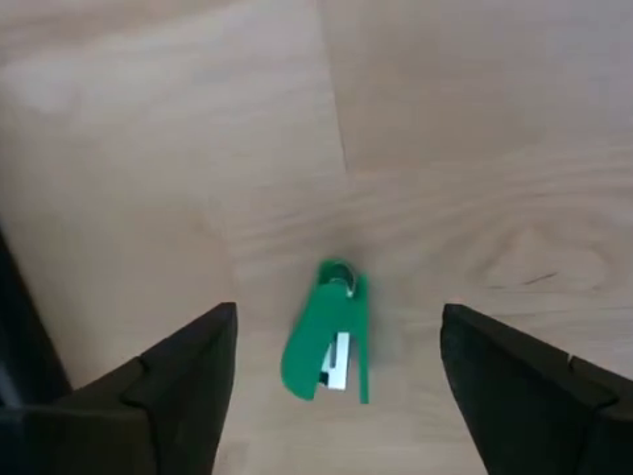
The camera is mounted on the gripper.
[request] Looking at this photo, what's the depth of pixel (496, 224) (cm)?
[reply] 11.9 cm
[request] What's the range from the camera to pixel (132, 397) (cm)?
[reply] 5.9 cm
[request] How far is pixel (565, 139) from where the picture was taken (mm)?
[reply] 107 mm
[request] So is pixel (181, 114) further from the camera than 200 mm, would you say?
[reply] No
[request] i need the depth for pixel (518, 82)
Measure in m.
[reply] 0.104 m
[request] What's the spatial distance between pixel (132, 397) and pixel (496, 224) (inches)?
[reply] 3.9 in
